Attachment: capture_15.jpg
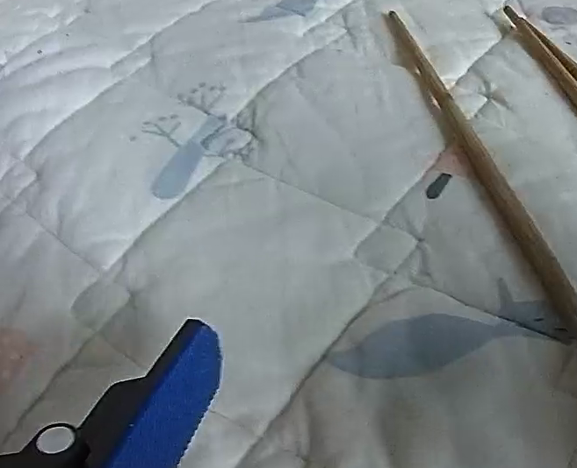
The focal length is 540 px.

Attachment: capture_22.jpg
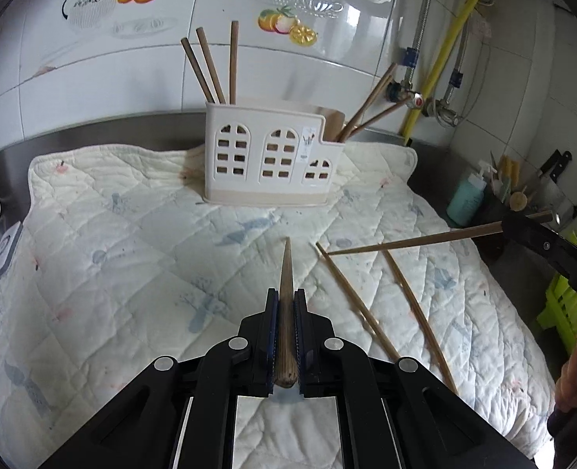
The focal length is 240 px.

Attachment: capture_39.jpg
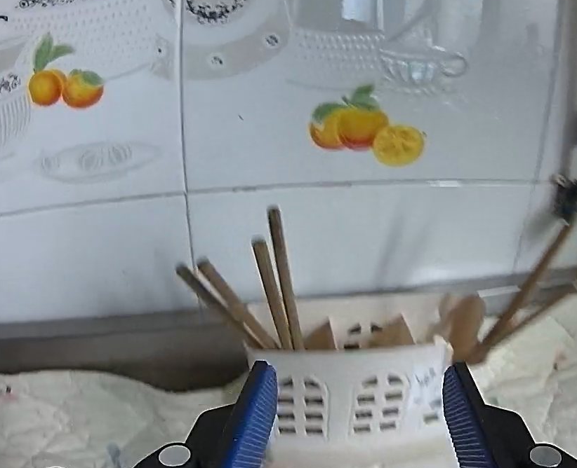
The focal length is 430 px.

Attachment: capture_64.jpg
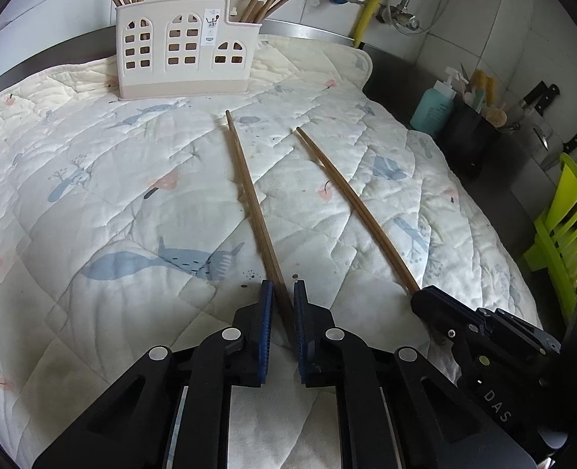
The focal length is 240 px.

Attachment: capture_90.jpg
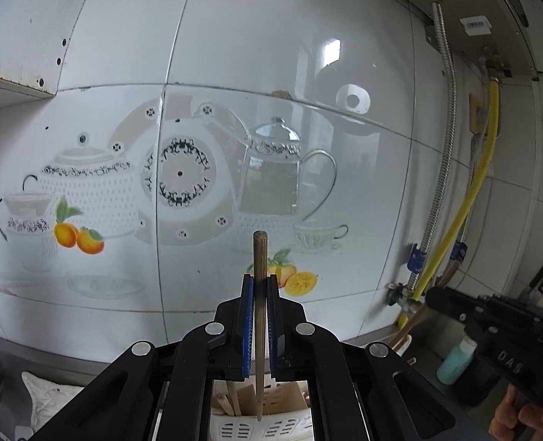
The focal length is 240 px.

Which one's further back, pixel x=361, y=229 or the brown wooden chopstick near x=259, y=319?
Pixel x=361, y=229.
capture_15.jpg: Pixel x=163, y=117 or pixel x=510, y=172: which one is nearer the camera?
Pixel x=510, y=172.
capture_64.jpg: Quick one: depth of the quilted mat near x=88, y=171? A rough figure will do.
Around 145 mm.
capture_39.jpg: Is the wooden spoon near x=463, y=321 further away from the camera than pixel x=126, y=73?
Yep.
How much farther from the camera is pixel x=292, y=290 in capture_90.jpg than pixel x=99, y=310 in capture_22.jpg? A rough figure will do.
133 mm.
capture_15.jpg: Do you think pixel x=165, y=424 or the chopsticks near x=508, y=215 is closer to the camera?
Pixel x=165, y=424.
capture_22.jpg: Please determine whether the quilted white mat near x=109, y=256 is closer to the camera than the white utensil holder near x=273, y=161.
Yep.
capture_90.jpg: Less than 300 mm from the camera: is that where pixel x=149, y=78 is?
Yep.
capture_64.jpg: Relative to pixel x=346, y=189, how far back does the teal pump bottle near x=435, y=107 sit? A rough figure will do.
Around 153 mm.
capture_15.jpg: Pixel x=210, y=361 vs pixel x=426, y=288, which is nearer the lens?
Pixel x=210, y=361.
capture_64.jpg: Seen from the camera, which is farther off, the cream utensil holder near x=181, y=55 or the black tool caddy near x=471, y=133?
The black tool caddy.
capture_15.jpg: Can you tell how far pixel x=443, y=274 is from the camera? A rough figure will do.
Around 162 mm.
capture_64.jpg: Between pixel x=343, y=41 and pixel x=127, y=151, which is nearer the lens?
Pixel x=127, y=151.
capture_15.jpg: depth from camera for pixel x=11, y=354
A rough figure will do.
Around 160 mm.
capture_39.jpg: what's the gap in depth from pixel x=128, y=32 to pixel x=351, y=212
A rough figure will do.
Around 90 mm.
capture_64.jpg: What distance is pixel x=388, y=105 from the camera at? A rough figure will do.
Around 458 mm.
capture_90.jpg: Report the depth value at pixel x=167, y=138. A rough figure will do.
Around 199 mm.
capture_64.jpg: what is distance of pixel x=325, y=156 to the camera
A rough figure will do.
Around 213 mm.
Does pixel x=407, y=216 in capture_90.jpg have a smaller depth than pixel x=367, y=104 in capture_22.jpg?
Nope.
